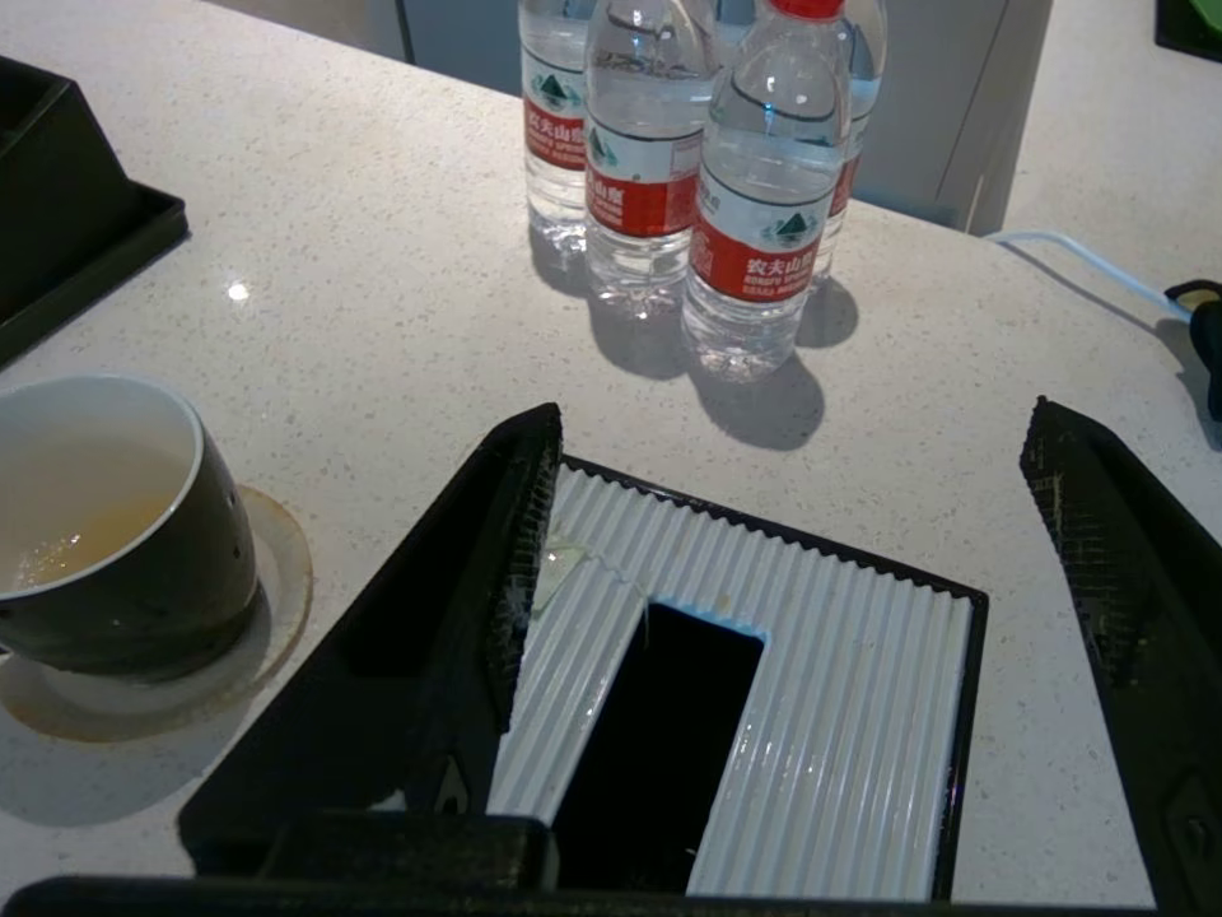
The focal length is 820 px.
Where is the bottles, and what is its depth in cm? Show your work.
Location: (756, 192)
Edges: (699, 178), (832, 197)
Size in pixels = √((832 − 699)² + (197 − 178)²) = 134 px
Actual size ≈ 5.9 cm
Depth = focal length × actual size / size in pixels = 820 × 5.9 / 134 = 36.1 cm
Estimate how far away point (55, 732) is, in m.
0.303
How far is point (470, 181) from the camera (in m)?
0.517
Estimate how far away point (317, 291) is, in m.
0.450
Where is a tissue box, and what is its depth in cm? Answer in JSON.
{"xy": [744, 713], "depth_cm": 18.3}
